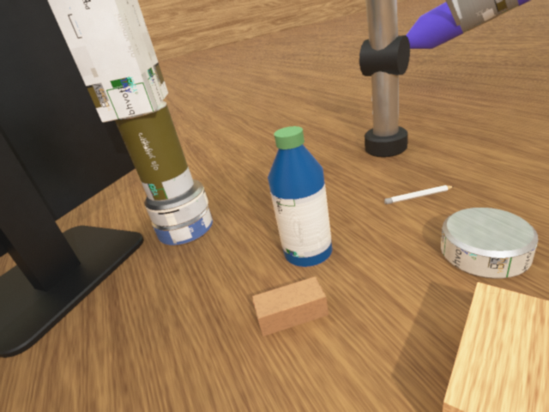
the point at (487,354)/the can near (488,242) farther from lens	the can near (488,242)
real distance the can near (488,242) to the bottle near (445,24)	720 millimeters
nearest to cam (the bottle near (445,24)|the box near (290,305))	the box
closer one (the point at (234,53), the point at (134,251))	the point at (134,251)
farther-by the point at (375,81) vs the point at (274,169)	206 millimeters
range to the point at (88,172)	512 millimeters
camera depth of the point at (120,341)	360 millimeters
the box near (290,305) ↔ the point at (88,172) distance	377 millimeters
